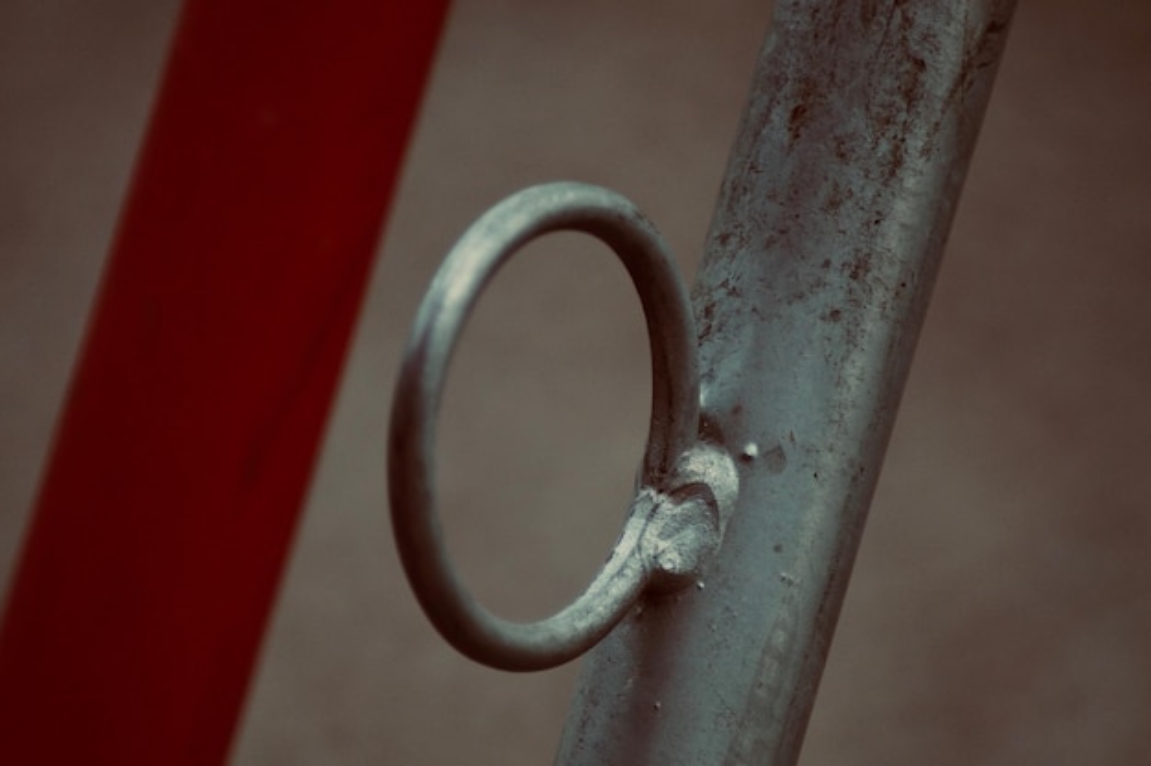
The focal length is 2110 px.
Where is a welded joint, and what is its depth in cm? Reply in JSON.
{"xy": [688, 518], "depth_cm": 35.3}
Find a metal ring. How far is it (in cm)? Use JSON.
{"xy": [429, 392], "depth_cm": 29.8}
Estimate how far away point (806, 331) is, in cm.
35.9
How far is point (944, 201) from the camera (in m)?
0.365
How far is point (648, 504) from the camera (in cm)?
35.6
